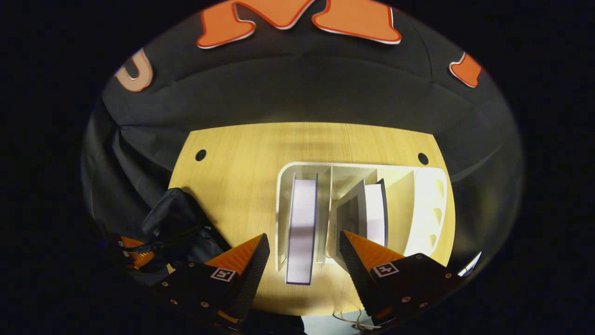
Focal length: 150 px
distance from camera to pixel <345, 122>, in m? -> 0.481
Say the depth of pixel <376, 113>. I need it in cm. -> 39.3
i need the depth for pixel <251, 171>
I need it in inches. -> 17.7
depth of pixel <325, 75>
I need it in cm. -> 25.8
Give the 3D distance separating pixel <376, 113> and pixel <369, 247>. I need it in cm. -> 44.6
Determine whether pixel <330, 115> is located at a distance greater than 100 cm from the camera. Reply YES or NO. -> NO
